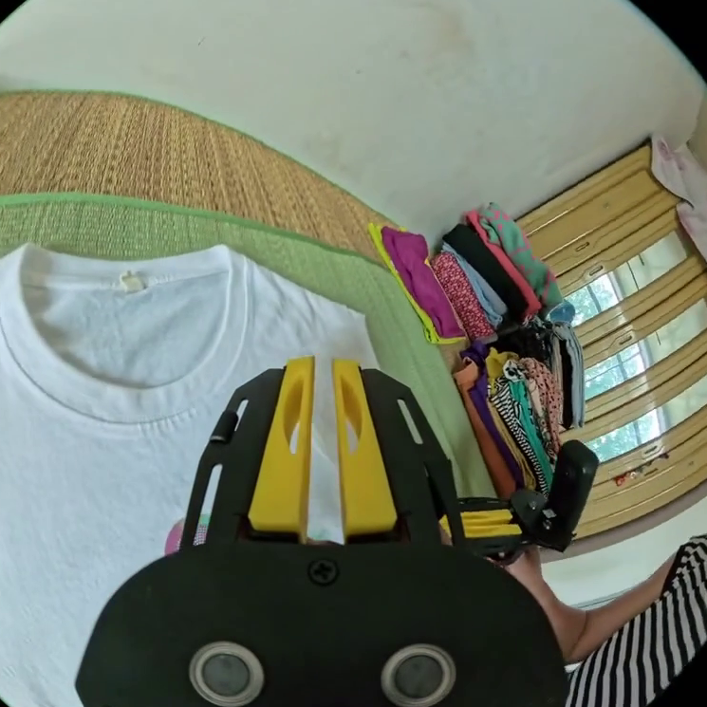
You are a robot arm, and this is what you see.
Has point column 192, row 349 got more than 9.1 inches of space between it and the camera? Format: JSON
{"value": false}
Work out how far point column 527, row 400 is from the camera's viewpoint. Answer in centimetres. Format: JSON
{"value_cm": 54.6}
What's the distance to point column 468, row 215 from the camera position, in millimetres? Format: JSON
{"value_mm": 888}
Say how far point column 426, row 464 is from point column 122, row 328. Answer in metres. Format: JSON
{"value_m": 0.189}
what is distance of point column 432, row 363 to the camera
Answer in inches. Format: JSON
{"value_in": 21.2}
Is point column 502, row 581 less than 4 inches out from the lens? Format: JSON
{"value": true}
